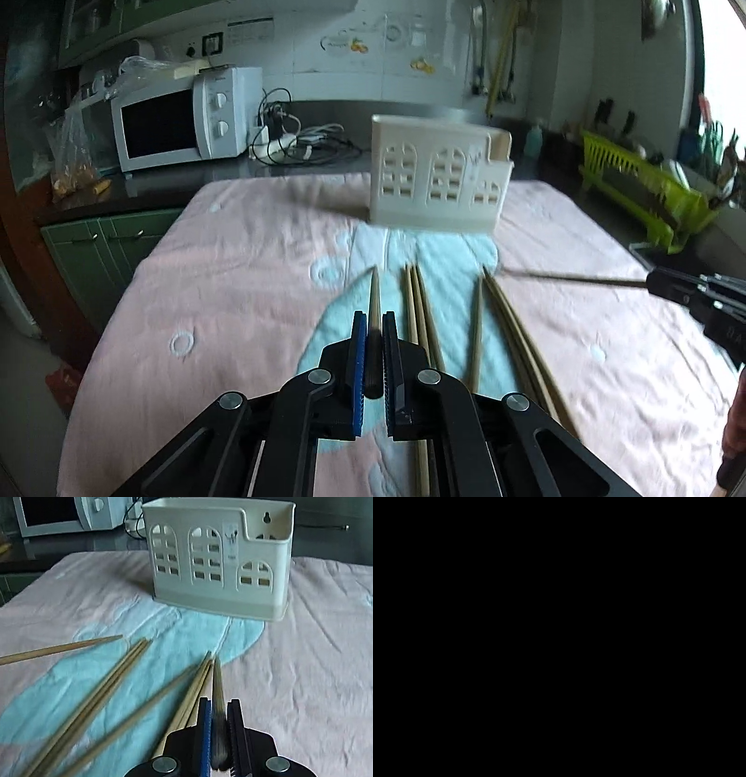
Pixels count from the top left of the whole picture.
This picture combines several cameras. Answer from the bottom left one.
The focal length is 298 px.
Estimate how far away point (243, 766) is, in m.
0.073
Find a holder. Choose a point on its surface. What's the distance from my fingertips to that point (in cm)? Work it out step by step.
Where the fingertips would meet: at (217, 715), depth ≈ 12.9 cm
Holder: at (218, 556), depth ≈ 35.3 cm
Forward = object depth - fingertip depth = 35.3 - 12.9 = 22.4 cm
Right of the fingertips ≈ 0.3 cm
Down from the fingertips ≈ -12.9 cm
Total distance = √(forward² + right² + down²) = √(22.4² + 0.3² + (-12.9)²) = 25.9 cm
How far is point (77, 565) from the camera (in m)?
0.580
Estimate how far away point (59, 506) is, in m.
0.795
